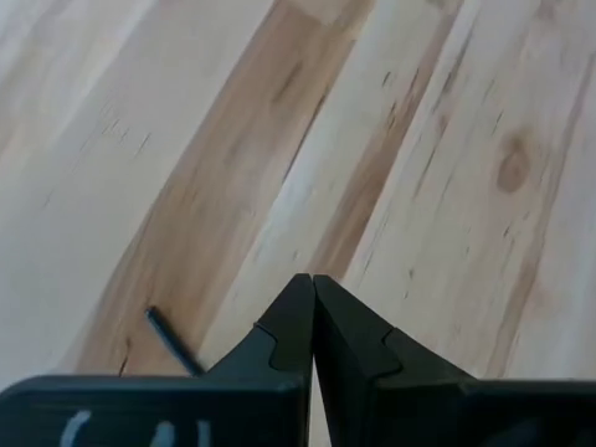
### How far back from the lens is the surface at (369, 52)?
20.2 cm

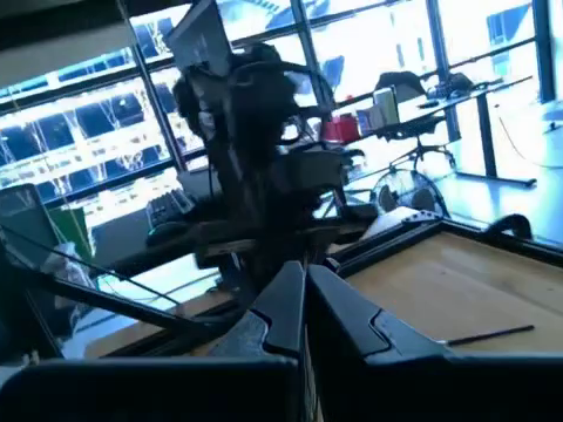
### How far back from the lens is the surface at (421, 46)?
378.8 cm

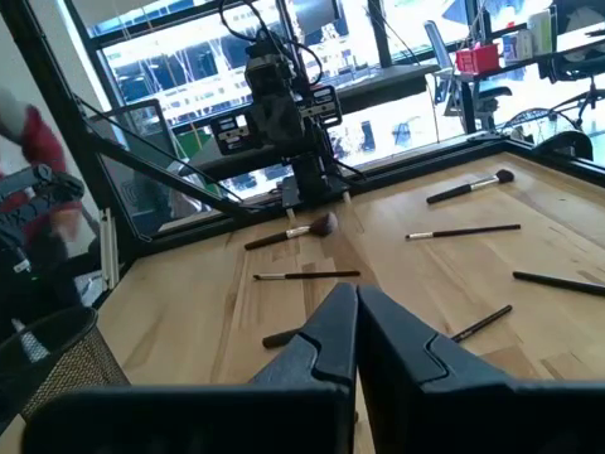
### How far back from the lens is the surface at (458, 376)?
5.9 cm

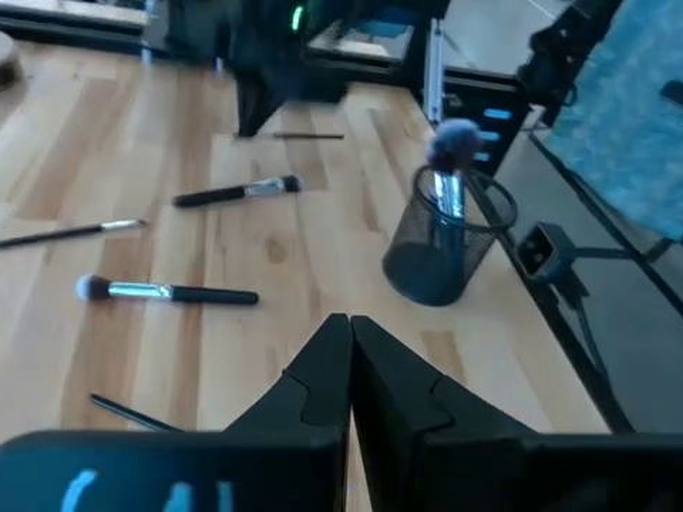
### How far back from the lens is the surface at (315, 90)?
40.4 cm

